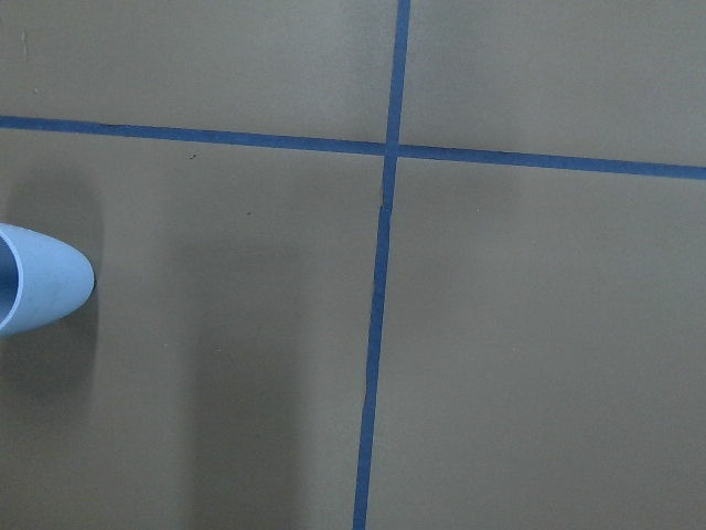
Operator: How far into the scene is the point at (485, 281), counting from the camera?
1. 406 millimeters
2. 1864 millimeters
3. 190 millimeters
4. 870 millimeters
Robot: 1. 406 millimeters
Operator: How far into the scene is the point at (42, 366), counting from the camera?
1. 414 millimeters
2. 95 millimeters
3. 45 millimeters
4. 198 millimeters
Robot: 1. 414 millimeters
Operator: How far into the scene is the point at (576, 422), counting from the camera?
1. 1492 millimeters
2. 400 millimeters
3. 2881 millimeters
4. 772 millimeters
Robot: 2. 400 millimeters
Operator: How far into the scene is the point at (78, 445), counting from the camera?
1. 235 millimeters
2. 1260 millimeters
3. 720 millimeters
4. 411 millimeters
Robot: 4. 411 millimeters
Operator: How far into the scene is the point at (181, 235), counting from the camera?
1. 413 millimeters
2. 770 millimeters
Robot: 1. 413 millimeters
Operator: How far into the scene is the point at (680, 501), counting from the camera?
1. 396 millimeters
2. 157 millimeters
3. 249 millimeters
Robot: 1. 396 millimeters
